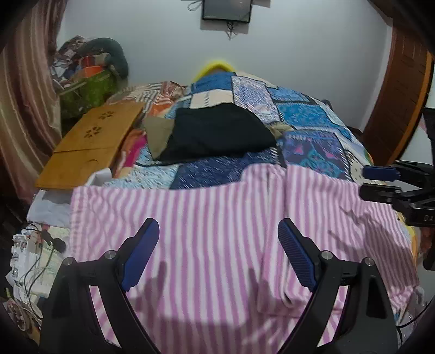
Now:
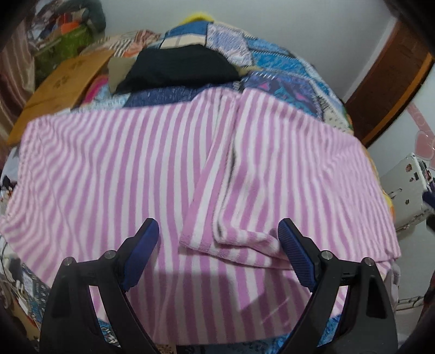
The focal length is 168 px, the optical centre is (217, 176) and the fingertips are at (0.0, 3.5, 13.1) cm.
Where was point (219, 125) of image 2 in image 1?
[271, 206]
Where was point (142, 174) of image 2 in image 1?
[213, 257]
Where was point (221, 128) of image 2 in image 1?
[273, 208]
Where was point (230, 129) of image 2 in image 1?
[281, 209]
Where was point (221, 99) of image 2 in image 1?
[268, 177]
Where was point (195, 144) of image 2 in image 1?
[253, 226]
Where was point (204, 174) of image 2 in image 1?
[267, 254]
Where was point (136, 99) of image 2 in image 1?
[185, 172]
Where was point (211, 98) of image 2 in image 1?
[259, 175]
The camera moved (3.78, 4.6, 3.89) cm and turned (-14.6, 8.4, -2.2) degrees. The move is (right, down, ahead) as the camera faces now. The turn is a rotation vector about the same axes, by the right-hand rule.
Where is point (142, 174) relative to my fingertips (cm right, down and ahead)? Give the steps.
In image 1: (213, 257)
Lens distortion: too large to triangulate
Depth ≈ 14.9 cm
Right of the camera ≈ -7.2 cm
Down from the camera ≈ -0.1 cm
From the fingertips = (right, down, depth) − fingertips = (-7.2, -0.1, 14.9) − (0.0, 3.5, 13.1) = (-7.2, -3.6, 1.8) cm
Between the fingers? no
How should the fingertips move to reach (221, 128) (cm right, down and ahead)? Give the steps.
In image 1: (273, 208)
Lens distortion: too large to triangulate
Depth ≈ 18.7 cm
Right of the camera ≈ 0.4 cm
Down from the camera ≈ -5.5 cm
From the fingertips = (right, down, depth) − fingertips = (0.4, -5.5, 18.7) − (0.0, 3.5, 13.1) = (0.4, -9.0, 5.6) cm
Between the fingers? no
